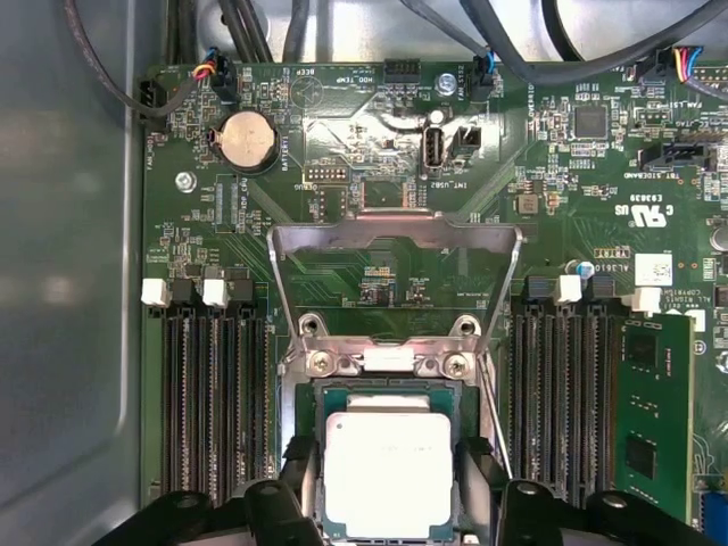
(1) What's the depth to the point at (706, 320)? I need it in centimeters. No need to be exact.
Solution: The point at (706, 320) sits about 16 centimeters away.
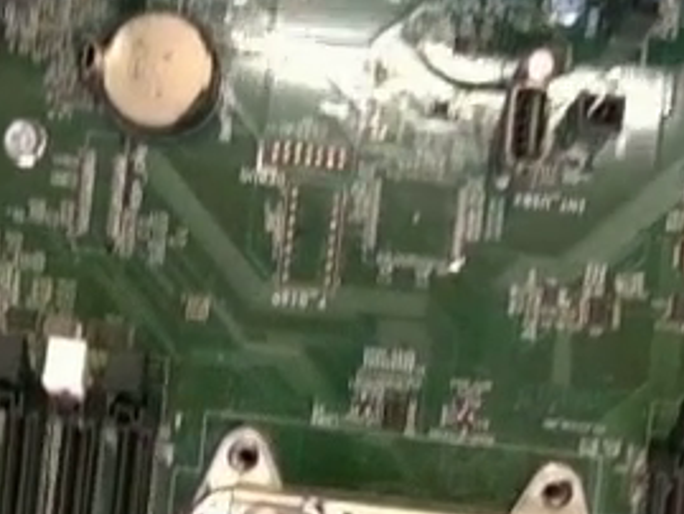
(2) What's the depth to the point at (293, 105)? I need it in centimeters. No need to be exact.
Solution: The point at (293, 105) sits about 19 centimeters away.
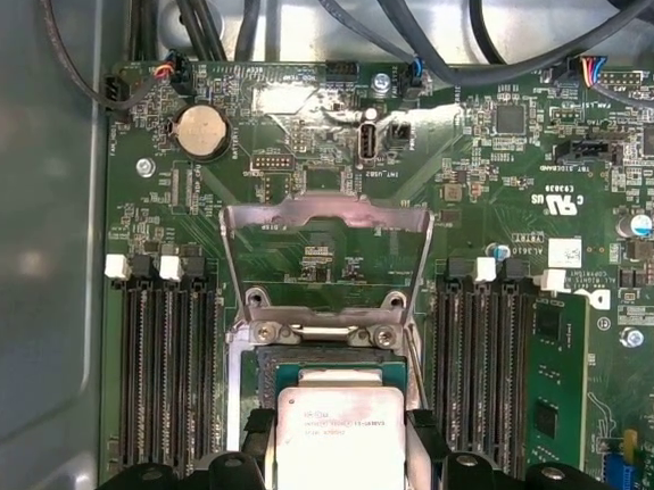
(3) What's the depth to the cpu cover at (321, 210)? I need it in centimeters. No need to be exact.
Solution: The cpu cover at (321, 210) sits about 18 centimeters away.
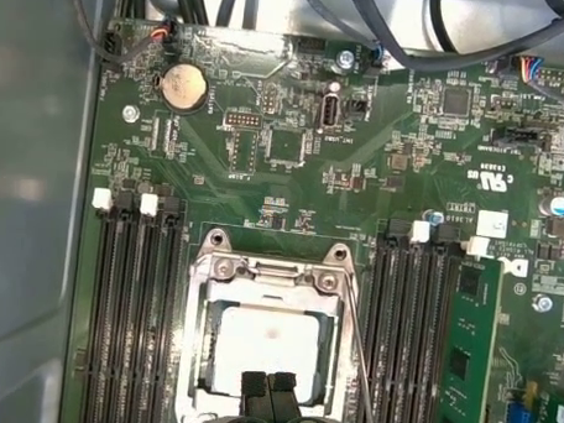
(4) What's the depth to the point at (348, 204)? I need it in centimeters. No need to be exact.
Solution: The point at (348, 204) sits about 22 centimeters away.
